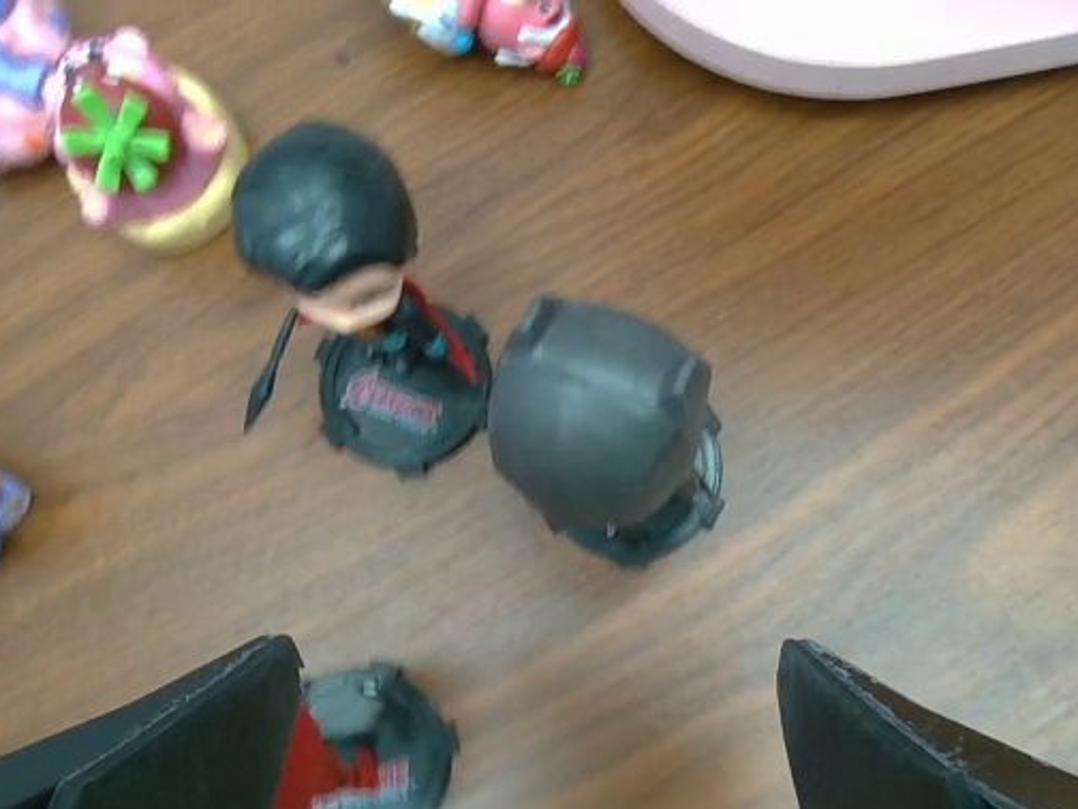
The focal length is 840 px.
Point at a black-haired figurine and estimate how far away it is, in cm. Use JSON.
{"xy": [326, 215], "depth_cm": 17.2}
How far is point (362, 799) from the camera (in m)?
0.24
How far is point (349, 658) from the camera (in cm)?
24.9
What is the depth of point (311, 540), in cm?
25.5
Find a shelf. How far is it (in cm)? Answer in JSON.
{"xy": [914, 41], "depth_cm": 23.4}
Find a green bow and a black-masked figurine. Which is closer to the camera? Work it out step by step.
Green bow: at (131, 144), depth ≈ 22.5 cm
Black-masked figurine: at (602, 420), depth ≈ 15.6 cm
Compare the depths: 15.6 < 22.5
Closer to the camera: black-masked figurine
